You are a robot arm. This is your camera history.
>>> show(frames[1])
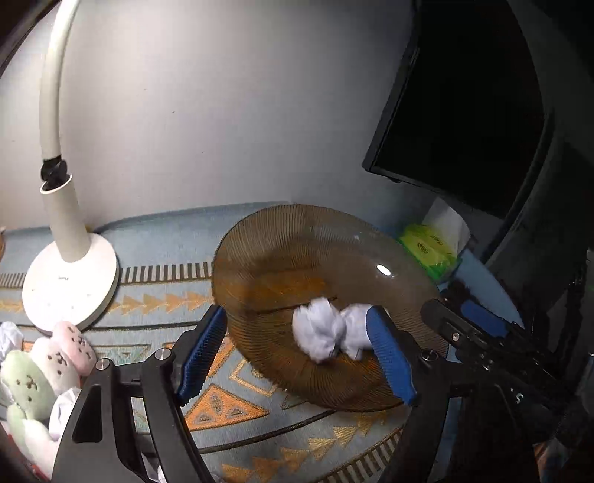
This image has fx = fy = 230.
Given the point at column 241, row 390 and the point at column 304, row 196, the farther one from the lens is the point at column 304, row 196.
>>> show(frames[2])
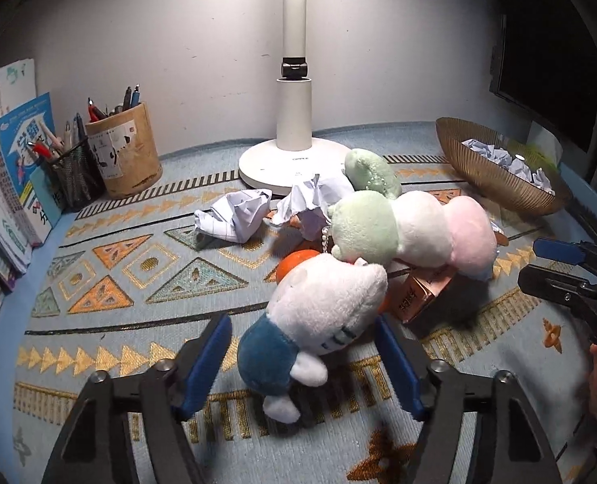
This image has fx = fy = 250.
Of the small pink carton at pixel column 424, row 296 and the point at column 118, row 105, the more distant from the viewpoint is the point at column 118, row 105.
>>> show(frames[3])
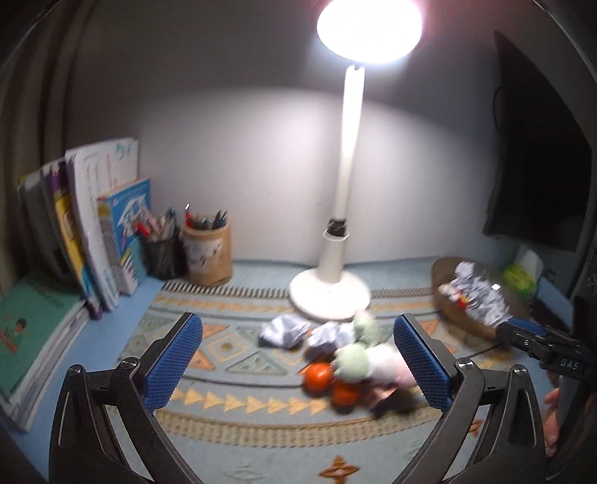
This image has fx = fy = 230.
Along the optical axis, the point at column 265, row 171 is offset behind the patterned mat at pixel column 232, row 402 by 204 mm.
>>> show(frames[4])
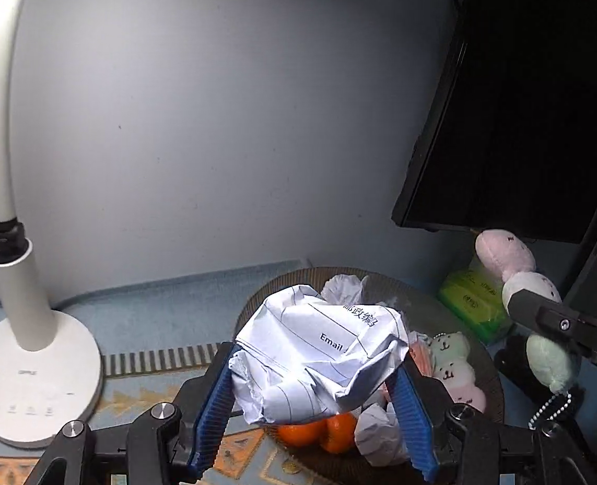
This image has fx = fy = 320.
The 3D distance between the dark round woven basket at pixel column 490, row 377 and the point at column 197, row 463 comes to 325 mm.
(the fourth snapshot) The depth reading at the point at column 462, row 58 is 240 mm.
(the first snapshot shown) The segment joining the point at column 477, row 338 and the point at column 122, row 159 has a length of 392 mm.
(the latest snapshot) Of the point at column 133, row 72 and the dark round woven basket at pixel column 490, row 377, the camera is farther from the dark round woven basket at pixel column 490, row 377.
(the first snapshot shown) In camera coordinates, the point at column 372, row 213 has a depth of 489 mm.
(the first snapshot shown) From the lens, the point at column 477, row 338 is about 91 mm away.
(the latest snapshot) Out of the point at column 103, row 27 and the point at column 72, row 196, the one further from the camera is the point at column 72, row 196.
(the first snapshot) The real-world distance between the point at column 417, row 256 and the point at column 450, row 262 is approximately 77 mm.
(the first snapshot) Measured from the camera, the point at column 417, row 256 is 438 mm away.
